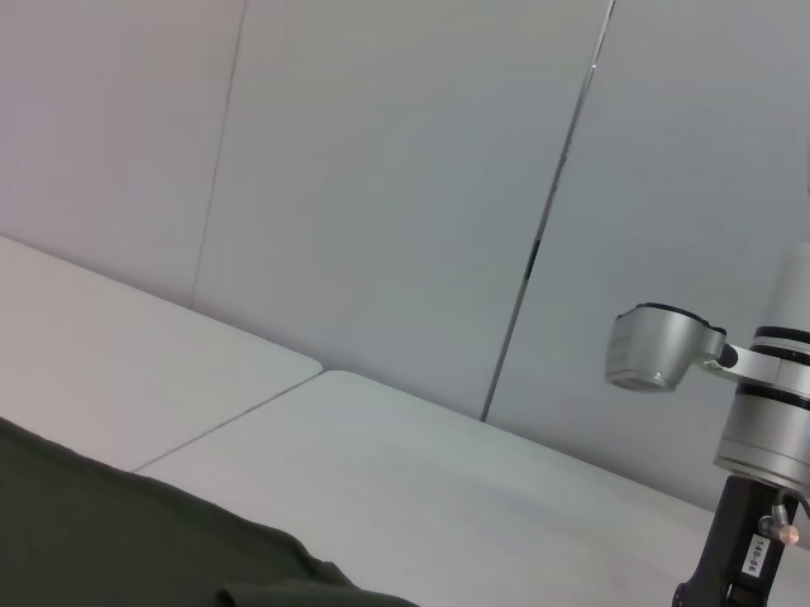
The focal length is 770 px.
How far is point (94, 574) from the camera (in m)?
0.455
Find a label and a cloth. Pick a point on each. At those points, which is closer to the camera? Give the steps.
Label: pixel (757, 549), depth: about 44.1 cm
Cloth: pixel (94, 534), depth: about 49.1 cm
Depths: 44.1 < 49.1
Answer: label
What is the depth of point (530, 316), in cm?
80.8
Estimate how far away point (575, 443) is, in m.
0.815
